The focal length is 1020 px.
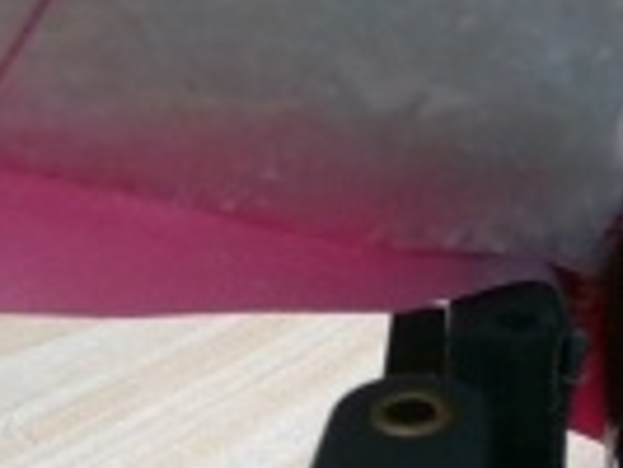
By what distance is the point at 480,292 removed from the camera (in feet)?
0.290

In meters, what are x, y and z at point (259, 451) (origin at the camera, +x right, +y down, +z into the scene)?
(-0.008, 0.038, 0.186)

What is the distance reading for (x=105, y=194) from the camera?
0.070 m

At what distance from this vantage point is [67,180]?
2.72 inches

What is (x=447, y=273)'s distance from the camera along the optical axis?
87 mm

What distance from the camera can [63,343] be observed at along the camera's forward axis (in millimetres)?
208

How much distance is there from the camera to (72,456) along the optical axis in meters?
0.187

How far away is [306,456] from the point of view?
18.5 cm

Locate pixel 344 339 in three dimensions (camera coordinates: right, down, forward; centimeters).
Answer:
(0.7, 2.1, 20.8)

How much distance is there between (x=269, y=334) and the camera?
0.686 feet

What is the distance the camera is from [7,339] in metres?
0.210

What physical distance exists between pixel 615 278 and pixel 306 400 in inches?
4.20

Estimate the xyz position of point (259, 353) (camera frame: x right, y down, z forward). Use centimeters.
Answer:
(-0.9, 2.3, 20.5)
